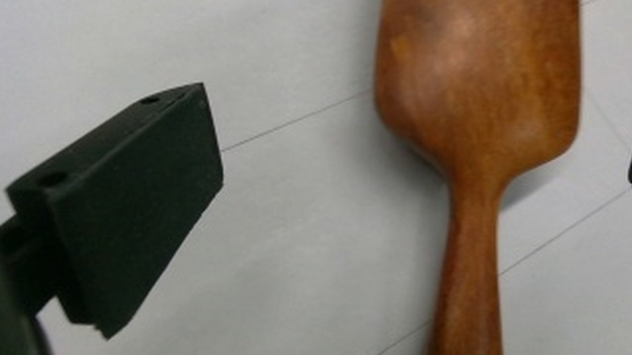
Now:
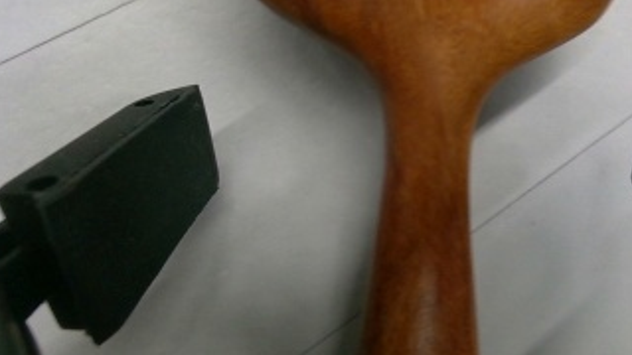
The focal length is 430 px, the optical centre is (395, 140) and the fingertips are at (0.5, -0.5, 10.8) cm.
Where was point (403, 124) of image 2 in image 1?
[462, 199]
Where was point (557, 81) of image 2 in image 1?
[548, 185]
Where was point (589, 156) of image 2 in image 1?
[569, 235]
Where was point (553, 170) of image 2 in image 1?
[546, 242]
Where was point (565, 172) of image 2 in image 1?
[553, 244]
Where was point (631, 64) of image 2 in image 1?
[593, 176]
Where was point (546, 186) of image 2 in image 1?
[542, 252]
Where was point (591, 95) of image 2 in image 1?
[569, 196]
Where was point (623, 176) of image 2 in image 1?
[592, 249]
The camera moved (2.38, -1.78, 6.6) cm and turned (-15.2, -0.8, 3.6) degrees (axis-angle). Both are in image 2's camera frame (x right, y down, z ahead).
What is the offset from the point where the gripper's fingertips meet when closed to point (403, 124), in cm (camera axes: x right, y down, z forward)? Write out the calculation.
Same point in image 1: (462, 199)
Lens distortion: small
Corrected for the turn = (462, 199) rotated by (15.2, 0.8, -3.6) degrees = (468, 80)
Parallax in x = 468 - 403 = 65 px
Pixels from centre = 468 - 395 = 73 px
Depth = (focal length × move right - pixels from centre × move ahead) / parallax = (430 × 2.38 - 73 × 6.6) / 65 = (1023.4 - 481.8) / 65 = 541.6 / 65 = 8.3 cm
Right of the camera = (x - centre x) × depth / focal length = (403 - 395) × 8.3 / 430 = 0.2 cm
Down from the camera = (y - centre y) × depth / focal length = (124 - 140) × 8.3 / 430 = -0.3 cm
From the fingertips = (right, down, depth) - fingertips = (0.2, -0.3, 8.3) - (0.5, -0.5, 10.8) = (-0.3, 0.2, -2.5) cm
Between the fingers? yes
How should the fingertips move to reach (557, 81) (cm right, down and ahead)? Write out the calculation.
Same point in image 1: (548, 185)
Lens distortion: small
Corrected for the turn = (548, 185) rotated by (15.2, 0.8, -3.6) degrees = (555, 60)
Parallax in y = 60 - 81 = -21 px
Pixels from centre = 60 - 140 = -80 px
Depth = (focal length × move down - pixels from centre × move ahead) / parallax = (430 × (-1.78) - (-80) × 6.6) / (-21) = (-765.4 - (-528)) / (-21) = -237.4 / (-21) = 11.3 cm
Right of the camera = (x - centre x) × depth / focal length = (557 - 395) × 11.3 / 430 = 4.3 cm
Down from the camera = (y - centre y) × depth / focal length = (81 - 140) × 11.3 / 430 = -1.6 cm
From the fingertips = (right, down, depth) - fingertips = (4.3, -1.6, 11.3) - (0.5, -0.5, 10.8) = (3.8, -1.1, 0.5) cm
Between the fingers? maybe
